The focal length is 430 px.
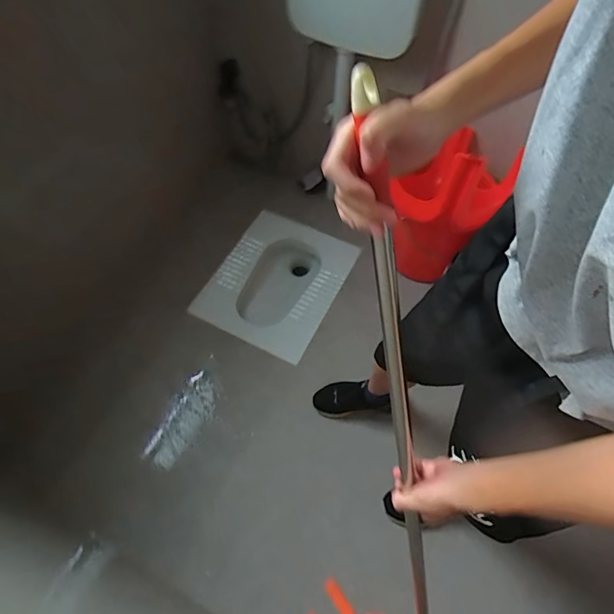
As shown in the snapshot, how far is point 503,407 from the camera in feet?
1.841

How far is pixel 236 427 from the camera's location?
1397 millimetres

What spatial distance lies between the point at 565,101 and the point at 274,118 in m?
1.583

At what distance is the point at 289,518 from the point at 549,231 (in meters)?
1.213

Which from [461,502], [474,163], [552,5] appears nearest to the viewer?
[552,5]

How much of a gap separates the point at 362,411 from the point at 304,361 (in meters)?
0.272

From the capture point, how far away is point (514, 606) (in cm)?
119.1

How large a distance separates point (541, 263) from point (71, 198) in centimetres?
206.2

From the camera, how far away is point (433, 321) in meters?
0.683

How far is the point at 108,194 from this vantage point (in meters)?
2.003

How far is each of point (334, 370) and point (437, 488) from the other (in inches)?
37.91

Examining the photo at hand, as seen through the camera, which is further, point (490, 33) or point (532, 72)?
point (490, 33)

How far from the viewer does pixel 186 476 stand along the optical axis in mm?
1374

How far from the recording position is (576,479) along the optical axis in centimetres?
39.0

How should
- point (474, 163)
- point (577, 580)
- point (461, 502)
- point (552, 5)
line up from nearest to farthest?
1. point (552, 5)
2. point (461, 502)
3. point (474, 163)
4. point (577, 580)

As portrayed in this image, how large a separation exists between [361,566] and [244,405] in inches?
22.68

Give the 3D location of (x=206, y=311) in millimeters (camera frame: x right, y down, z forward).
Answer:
(-372, 17, 1591)

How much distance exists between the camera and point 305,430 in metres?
1.431

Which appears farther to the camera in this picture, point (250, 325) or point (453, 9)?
point (250, 325)

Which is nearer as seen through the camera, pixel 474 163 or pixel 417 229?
pixel 474 163

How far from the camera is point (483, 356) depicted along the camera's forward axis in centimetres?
59.0

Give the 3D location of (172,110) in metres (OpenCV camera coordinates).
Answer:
(-0.523, -0.766, 1.674)

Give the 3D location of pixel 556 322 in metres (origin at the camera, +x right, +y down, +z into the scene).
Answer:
(0.235, 0.015, 0.405)
